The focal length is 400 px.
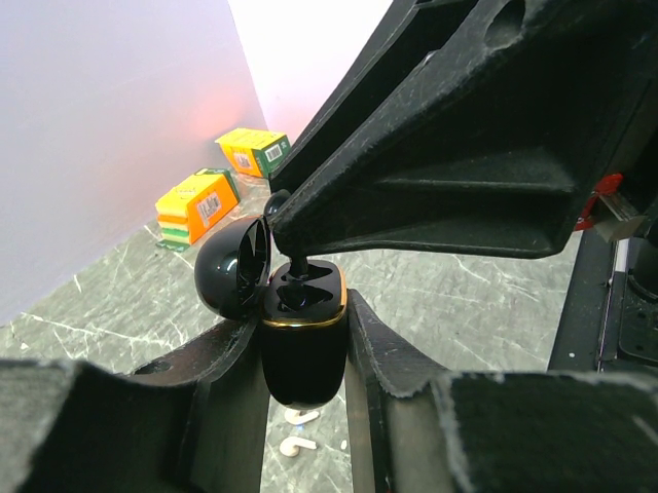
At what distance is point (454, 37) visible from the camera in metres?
0.082

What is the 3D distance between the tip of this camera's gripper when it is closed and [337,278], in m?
0.025

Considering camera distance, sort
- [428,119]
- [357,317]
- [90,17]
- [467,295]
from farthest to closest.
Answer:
[90,17] > [467,295] > [357,317] > [428,119]

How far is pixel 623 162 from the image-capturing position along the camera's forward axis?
3.77 inches

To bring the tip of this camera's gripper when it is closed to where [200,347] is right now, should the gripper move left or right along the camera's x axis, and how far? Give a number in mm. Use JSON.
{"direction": "left", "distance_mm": 21}

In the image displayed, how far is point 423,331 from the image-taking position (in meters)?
0.428

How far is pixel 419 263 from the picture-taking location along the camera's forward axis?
51.2 centimetres

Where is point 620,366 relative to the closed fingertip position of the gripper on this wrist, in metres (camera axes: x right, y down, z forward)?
(0.265, 0.086, 0.203)

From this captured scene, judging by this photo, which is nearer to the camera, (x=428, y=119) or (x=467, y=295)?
(x=428, y=119)

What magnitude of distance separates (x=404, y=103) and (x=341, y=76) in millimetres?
747

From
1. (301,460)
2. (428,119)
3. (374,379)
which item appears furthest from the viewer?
(428,119)

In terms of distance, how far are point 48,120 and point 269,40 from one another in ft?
1.414

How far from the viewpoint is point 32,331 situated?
1.903 ft

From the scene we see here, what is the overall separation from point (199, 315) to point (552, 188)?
495mm

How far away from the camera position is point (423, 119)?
0.281 feet

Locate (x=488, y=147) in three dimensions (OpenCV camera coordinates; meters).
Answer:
(0.039, -0.025, 0.098)

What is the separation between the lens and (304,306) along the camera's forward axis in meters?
0.117

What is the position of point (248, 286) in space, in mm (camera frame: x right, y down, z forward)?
(-20, 10, 104)

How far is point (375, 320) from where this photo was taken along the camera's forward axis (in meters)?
0.111

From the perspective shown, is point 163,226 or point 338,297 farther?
point 163,226

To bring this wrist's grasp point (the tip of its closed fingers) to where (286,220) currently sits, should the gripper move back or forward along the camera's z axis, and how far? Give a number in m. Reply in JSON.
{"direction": "back", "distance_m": 0.037}

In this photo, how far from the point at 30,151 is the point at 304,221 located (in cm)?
67.3

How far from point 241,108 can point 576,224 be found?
0.884 m

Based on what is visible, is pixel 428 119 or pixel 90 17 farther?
pixel 90 17

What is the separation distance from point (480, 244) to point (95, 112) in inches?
28.87

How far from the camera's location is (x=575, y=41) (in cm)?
7.5

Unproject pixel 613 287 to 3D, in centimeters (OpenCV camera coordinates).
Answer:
(30.0, 4.0, 41.8)
